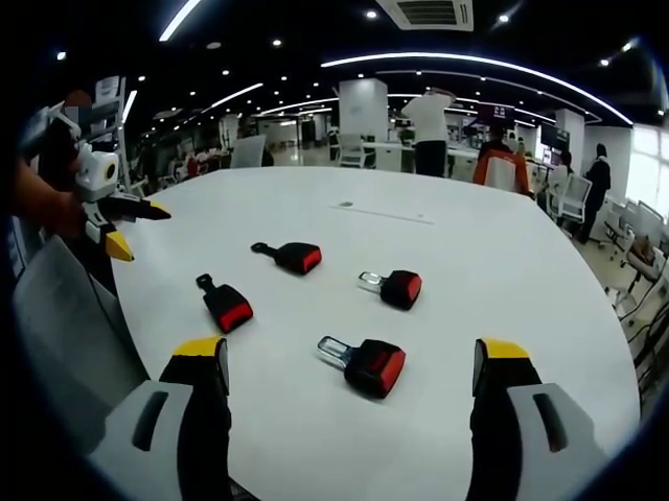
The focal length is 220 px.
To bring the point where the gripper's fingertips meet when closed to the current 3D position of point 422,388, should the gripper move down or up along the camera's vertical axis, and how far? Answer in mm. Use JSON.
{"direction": "down", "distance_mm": 84}

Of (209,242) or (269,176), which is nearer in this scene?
(209,242)

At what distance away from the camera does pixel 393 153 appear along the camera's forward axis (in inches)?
147.20

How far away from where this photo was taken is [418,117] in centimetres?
276.5

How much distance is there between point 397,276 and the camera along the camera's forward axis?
30.0 centimetres

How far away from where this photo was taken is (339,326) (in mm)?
260

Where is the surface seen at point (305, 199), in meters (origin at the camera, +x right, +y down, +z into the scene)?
(-0.118, -0.146, 0.719)

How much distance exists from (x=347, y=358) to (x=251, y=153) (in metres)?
1.776

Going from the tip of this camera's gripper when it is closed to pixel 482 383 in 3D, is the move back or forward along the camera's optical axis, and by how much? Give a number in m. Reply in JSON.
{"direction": "back", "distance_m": 0.061}

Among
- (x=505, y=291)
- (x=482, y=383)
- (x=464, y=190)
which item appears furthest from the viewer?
(x=464, y=190)

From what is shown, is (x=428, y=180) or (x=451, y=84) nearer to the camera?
(x=428, y=180)

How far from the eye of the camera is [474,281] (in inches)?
12.50

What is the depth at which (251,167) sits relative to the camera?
1.573m

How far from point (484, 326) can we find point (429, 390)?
0.412 feet

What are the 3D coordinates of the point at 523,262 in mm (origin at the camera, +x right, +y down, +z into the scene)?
(386, 40, 350)

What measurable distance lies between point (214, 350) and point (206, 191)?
3.883 ft

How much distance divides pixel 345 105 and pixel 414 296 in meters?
5.944

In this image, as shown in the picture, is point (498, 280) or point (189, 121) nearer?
point (498, 280)

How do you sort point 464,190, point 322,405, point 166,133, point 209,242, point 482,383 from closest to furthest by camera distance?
point 482,383 → point 322,405 → point 209,242 → point 464,190 → point 166,133

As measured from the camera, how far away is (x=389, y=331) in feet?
0.816

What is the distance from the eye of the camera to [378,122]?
192.84 inches

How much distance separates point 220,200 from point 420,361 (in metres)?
0.887

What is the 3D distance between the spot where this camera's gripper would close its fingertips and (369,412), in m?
0.103

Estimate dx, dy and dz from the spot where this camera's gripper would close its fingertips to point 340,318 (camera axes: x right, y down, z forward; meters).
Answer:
(-0.005, 0.034, 0.146)

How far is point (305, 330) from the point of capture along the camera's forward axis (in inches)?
10.03

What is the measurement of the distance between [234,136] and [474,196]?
6.867 meters

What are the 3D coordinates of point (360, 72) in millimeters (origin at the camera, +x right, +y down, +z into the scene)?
(490, -4449, 4455)
